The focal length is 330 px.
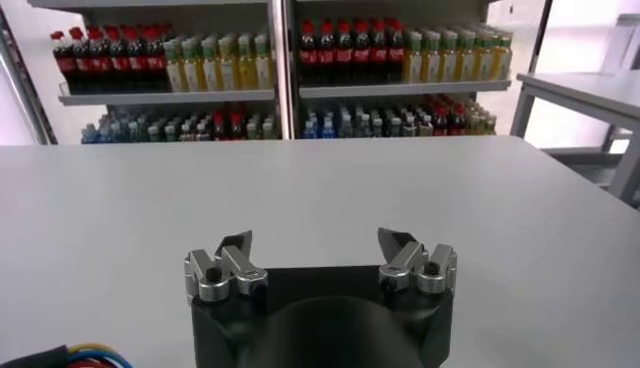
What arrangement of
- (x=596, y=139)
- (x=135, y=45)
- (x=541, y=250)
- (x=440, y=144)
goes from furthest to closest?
1. (x=596, y=139)
2. (x=135, y=45)
3. (x=440, y=144)
4. (x=541, y=250)

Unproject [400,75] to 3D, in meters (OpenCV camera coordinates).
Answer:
(0.313, -0.447, 1.331)

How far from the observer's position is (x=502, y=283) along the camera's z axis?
295mm

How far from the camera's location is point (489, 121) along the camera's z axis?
135.0 cm

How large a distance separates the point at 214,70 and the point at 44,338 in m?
1.210

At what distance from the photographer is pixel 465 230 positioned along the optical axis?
367mm

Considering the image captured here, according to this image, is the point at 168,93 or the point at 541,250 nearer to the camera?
the point at 541,250

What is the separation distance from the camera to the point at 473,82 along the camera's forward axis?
129.0 cm

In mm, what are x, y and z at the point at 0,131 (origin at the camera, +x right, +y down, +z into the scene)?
(-1859, -309, 1874)

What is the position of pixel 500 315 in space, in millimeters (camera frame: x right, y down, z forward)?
(144, 106, 264)

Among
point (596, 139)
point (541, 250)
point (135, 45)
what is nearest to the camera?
point (541, 250)

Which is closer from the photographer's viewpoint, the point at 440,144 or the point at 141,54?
the point at 440,144

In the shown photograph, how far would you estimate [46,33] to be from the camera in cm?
174.3

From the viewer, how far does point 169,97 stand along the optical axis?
1301mm

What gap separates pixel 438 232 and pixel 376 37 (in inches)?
43.16

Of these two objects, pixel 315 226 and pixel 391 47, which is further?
pixel 391 47

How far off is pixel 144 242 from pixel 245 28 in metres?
1.372

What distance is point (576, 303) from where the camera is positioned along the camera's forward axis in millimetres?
272

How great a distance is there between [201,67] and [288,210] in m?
1.114

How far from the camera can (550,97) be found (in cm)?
100.5

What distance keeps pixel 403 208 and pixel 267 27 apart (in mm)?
1345

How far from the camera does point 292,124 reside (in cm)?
129.2

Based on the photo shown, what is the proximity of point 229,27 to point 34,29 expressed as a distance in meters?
1.148
